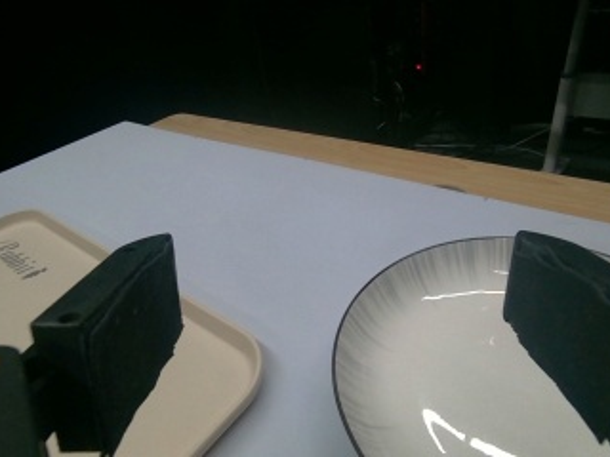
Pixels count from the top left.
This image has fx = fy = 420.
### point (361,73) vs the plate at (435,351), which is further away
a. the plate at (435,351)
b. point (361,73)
b. point (361,73)

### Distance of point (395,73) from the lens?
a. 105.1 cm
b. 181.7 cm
b. 181.7 cm

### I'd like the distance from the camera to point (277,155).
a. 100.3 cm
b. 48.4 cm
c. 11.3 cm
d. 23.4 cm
b. 48.4 cm

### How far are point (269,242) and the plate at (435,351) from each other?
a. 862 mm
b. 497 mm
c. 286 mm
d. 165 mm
d. 165 mm

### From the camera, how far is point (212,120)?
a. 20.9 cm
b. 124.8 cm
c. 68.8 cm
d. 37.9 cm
c. 68.8 cm

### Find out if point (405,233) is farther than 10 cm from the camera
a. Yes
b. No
a. Yes

